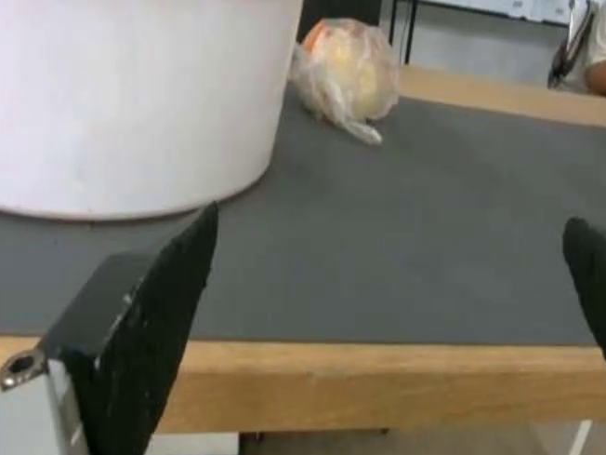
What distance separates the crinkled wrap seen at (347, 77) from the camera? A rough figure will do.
41 cm.

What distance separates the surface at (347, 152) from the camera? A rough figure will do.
39 cm.

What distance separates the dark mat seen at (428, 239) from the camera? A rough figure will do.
28 cm.

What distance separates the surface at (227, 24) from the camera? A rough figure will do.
23 cm.

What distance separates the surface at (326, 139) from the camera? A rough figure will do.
41 cm.

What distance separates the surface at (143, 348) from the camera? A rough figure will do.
10 cm.

